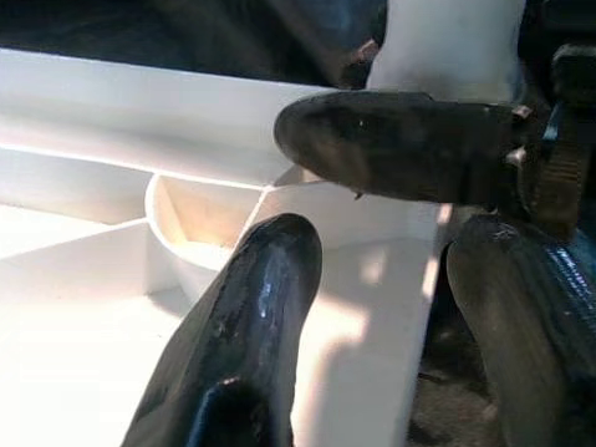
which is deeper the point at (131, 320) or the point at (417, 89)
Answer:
the point at (131, 320)
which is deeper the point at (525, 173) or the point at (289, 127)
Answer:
the point at (289, 127)
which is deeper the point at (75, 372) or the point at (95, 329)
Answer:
the point at (95, 329)
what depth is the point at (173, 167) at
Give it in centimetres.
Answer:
19.9 centimetres
